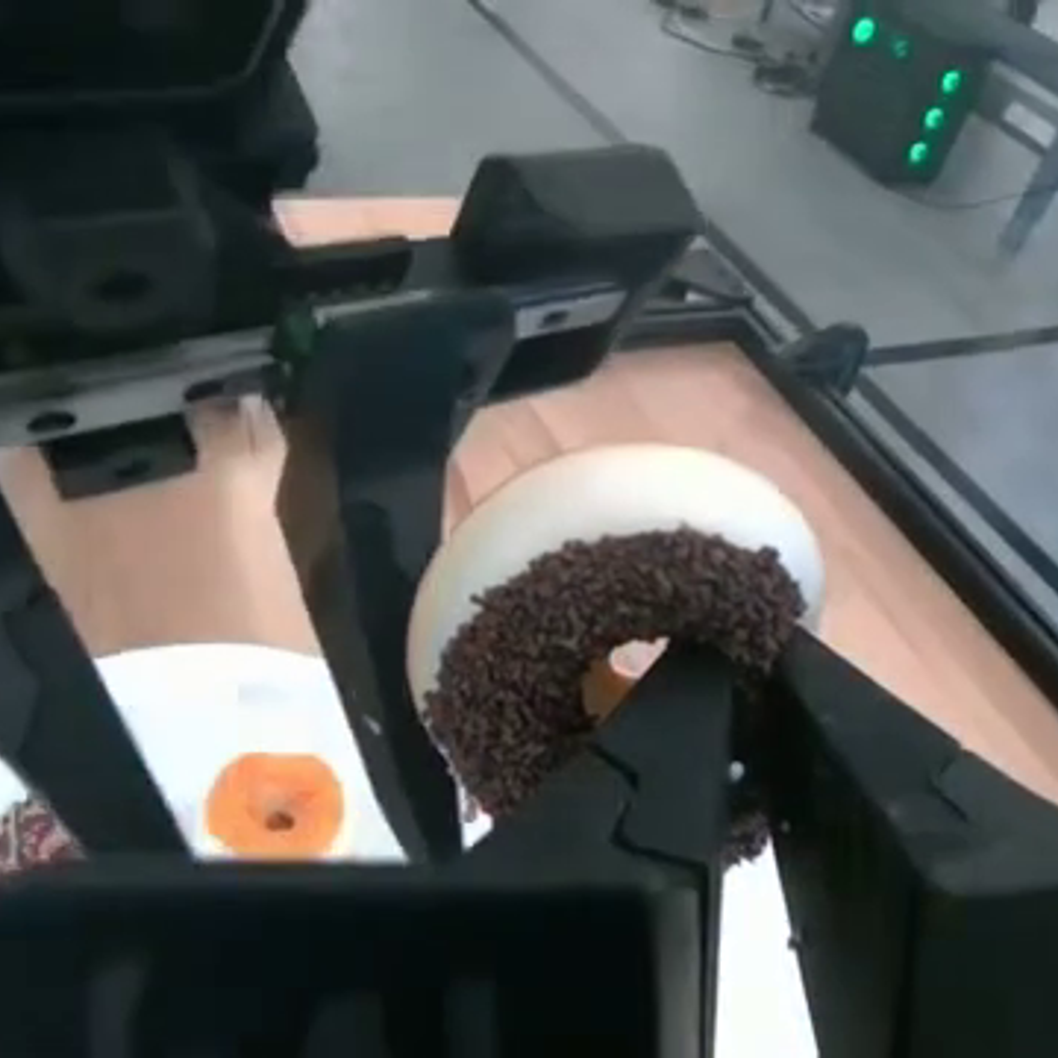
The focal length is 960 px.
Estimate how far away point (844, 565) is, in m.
0.492
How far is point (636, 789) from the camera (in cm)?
6.8
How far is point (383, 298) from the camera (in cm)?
13.2
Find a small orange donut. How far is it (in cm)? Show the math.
Position in the image: (274, 797)
Endpoints: (207, 805), (342, 805)
Size in the image = 342 - 207 = 135 px
Real size: about 4.1 cm
Distance = focal length * real size / size in the image = 960 * 4.1 / 135 = 29.2 cm
